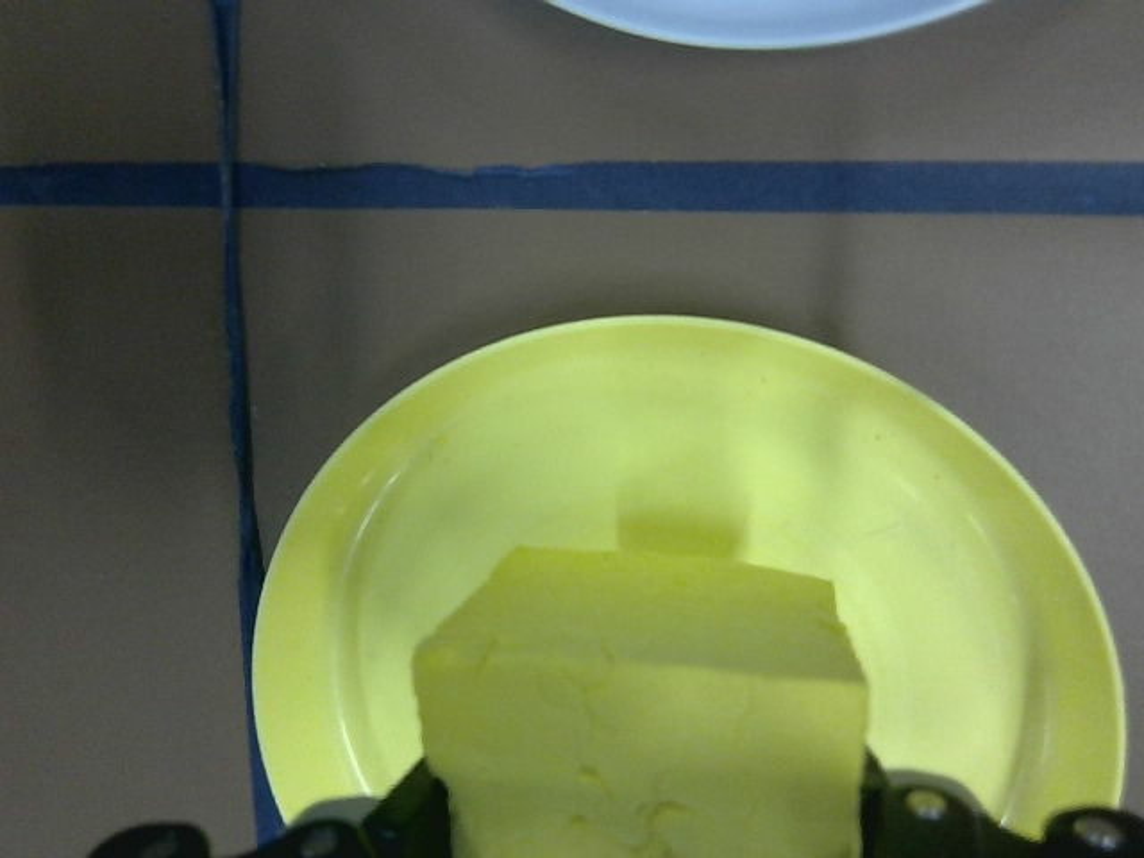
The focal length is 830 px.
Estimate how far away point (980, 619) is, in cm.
18.1
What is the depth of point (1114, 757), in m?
0.172
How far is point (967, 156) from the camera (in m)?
0.167
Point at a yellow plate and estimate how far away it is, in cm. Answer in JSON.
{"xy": [966, 538], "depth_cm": 17.7}
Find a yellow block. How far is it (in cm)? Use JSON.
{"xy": [644, 717], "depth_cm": 11.7}
